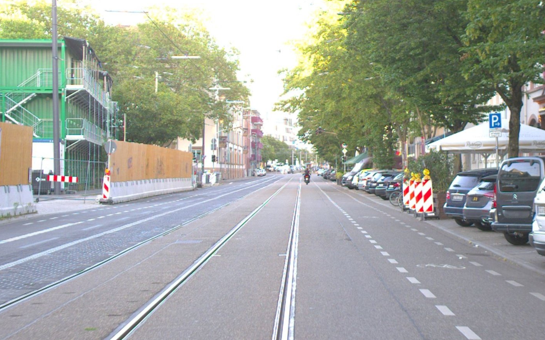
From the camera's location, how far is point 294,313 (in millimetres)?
14012

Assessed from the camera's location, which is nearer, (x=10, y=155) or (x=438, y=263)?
(x=438, y=263)

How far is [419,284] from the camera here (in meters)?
17.8

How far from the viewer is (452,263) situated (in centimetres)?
2196

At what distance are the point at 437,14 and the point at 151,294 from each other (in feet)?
79.4

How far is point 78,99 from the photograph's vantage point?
75310 mm

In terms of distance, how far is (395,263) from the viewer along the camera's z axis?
2149cm

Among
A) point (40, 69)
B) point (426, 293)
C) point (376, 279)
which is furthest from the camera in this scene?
point (40, 69)

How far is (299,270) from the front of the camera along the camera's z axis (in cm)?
2009

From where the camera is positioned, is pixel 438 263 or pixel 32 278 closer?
pixel 32 278

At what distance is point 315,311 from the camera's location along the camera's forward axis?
46.0 ft

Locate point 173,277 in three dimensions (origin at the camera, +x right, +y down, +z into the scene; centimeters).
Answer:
(-136, 148, 1837)

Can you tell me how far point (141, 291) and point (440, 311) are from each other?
396 centimetres

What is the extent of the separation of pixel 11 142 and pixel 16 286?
24955 millimetres

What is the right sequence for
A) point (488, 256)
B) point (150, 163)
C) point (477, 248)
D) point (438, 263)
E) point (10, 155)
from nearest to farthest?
point (438, 263) < point (488, 256) < point (477, 248) < point (10, 155) < point (150, 163)

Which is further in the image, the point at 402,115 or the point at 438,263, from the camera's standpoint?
the point at 402,115

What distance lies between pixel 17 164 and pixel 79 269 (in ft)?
74.9

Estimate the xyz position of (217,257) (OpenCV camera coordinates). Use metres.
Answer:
(-0.94, 1.48, 22.74)

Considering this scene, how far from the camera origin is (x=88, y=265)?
21057 millimetres

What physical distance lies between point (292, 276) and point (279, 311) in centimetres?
459

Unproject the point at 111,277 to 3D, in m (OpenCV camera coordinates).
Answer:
(-2.23, 1.49, 18.48)

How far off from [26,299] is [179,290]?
2078 millimetres

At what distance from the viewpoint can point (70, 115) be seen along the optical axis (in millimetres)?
72096
